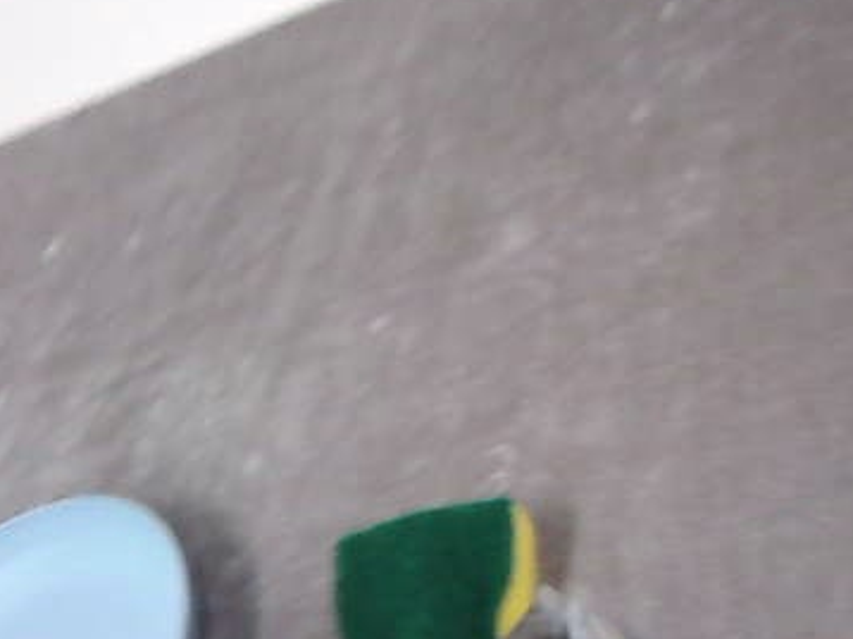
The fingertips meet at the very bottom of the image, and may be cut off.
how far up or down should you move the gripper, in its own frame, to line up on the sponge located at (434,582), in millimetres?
Down by 97 mm
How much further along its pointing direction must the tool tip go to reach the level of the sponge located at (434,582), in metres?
0.179 m
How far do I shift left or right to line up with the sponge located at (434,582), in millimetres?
Left by 41 mm
